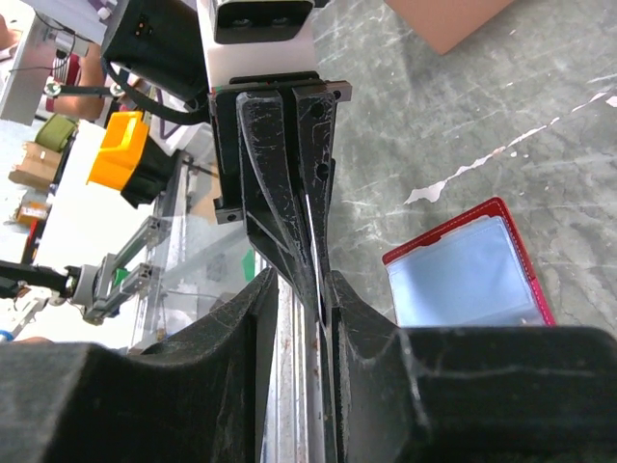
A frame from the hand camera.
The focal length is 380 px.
**Question:** Teleop check — nudging the hand 2.1 cm forward, would it still be short of the card holder at <464, 274>?
A) Yes B) No
**Answer:** A) Yes

**Question:** Need to know: does aligning with the card holder at <464, 274> require a leftward move of the jaws?
A) No B) Yes
**Answer:** A) No

